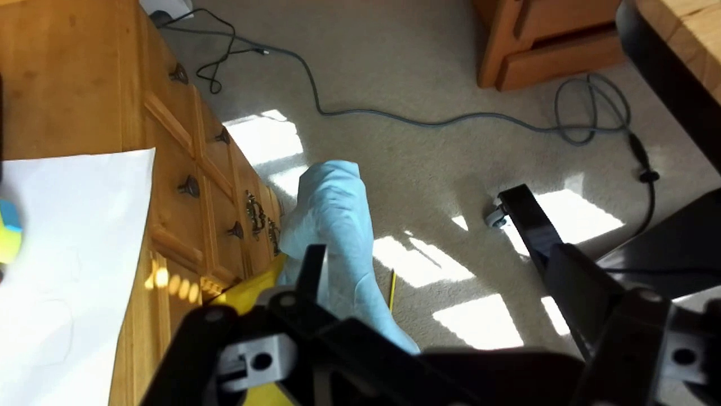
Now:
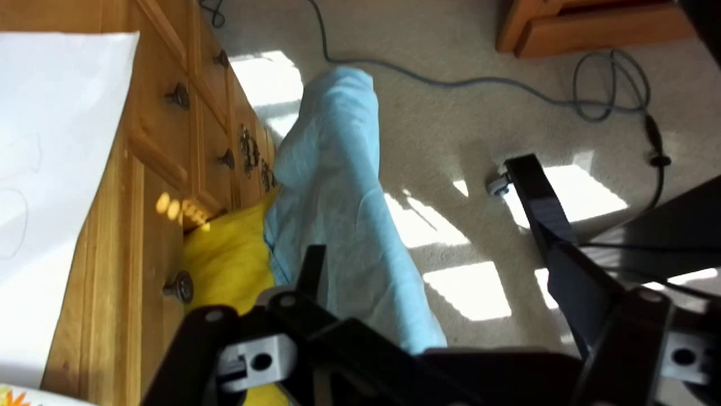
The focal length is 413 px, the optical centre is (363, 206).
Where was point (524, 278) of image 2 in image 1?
[531, 307]
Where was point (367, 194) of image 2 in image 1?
[361, 282]
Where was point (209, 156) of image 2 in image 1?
[220, 230]
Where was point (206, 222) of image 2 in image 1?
[222, 293]
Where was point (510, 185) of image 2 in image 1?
[506, 216]
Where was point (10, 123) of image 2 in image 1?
[51, 240]
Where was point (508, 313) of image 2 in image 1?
[520, 344]
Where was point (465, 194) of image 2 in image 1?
[465, 228]
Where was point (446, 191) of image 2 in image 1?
[447, 228]
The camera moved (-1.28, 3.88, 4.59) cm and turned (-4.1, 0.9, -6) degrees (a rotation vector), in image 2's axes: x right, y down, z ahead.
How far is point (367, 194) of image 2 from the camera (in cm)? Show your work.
Match in image 1: (361, 282)
Lens distortion: small
Corrected for the turn = (361, 282) rotated by (4.1, -0.9, 6) degrees = (348, 251)
Parallax in y = 251 - 194 = 57 px
Pixels from centre = 251 - 206 = 45 px
Depth = (focal length · move down - pixels from centre · move ahead) / parallax = (413 · 3.88 - 45 · 4.59) / 57 = (1602.44 - 206.55) / 57 = 1395.89 / 57 = 24.5 cm
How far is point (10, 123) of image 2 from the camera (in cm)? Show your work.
Match in image 1: (51, 240)
Lens distortion: small
Corrected for the turn = (51, 240) rotated by (4.1, -0.9, 6) degrees = (41, 177)
Parallax in y = 177 - 123 = 54 px
Pixels from centre = 177 - 206 = -29 px
Depth = (focal length · move down - pixels from centre · move ahead) / parallax = (413 · 3.88 - (-29) · 4.59) / 54 = (1602.44 - (-133.11)) / 54 = 1735.55 / 54 = 32.1 cm
